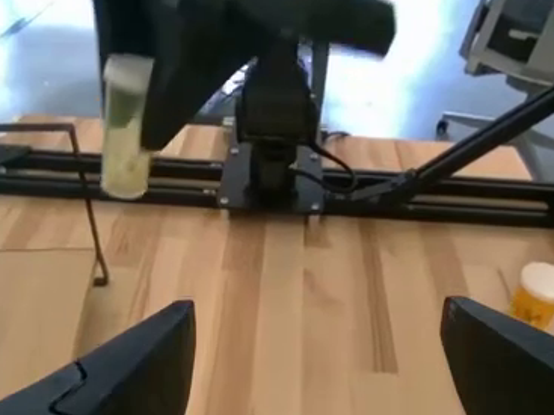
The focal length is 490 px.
| the orange bottle at [536, 295] distance from fingertips (cm) | 40.0 |
| the pale bottle at [126, 130] L-R distance from jaws (cm; positive means left) | +7.6 |
| up-down alignment to the pale bottle at [126, 130], tool frame (cm; count up as positive) | +2.5 |
| distance camera to the pale bottle at [126, 130] (cm) | 21.6 |
